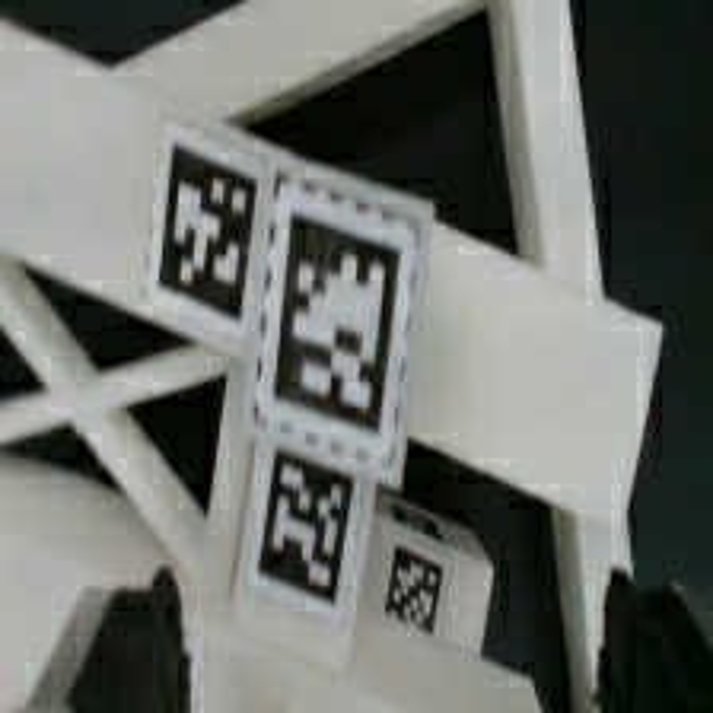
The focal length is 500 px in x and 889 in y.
Q: Please report the distance between the lens and pixel [116, 122]. (Unit: centimetres)
A: 11 centimeters.
Q: Please report the distance between the lens and pixel [297, 615]. (Unit: centimetres)
A: 13 centimeters.
Q: Please report the distance between the lens and pixel [55, 221]. (Unit: centimetres)
A: 11 centimeters.
